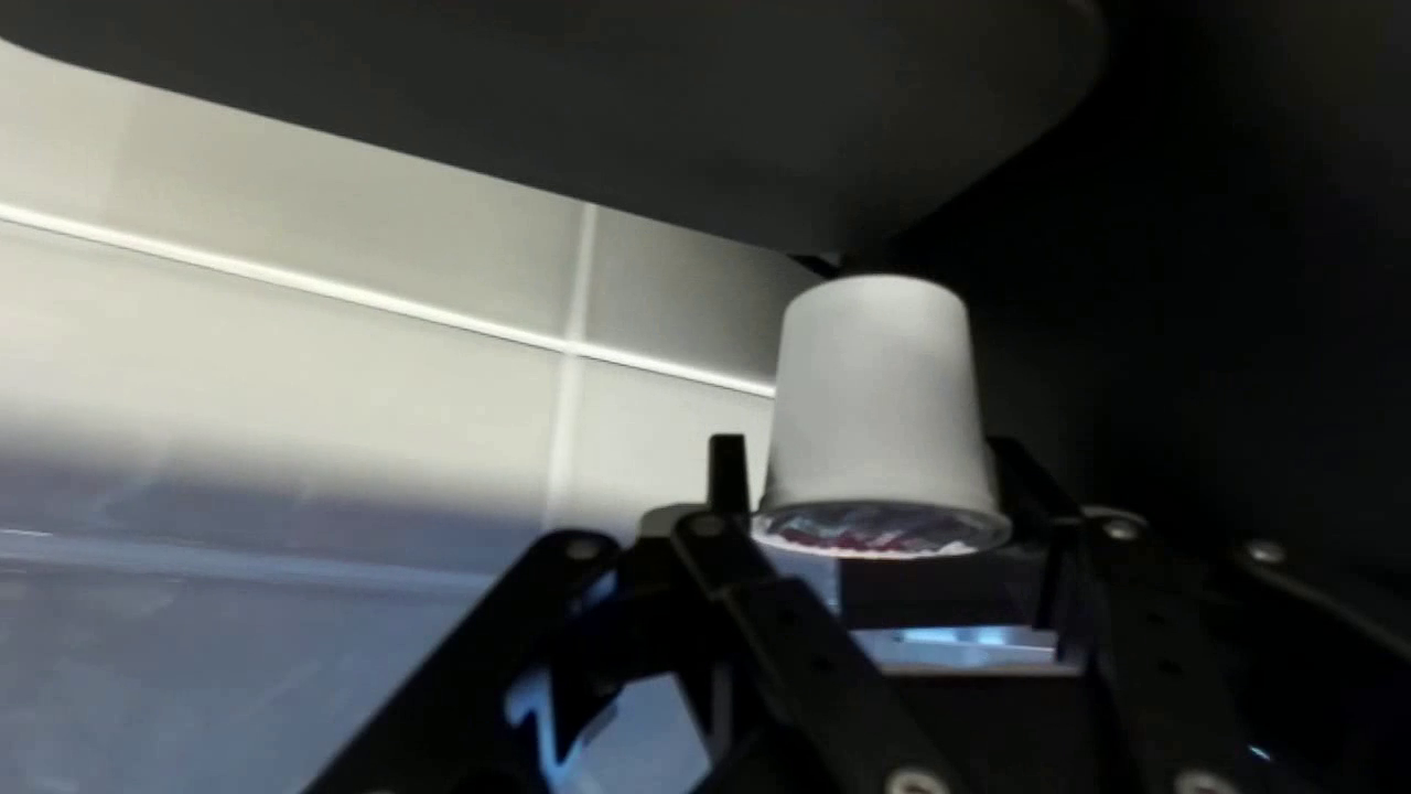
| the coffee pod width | 40 mm |
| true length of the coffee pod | 58 mm |
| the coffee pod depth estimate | 151 mm |
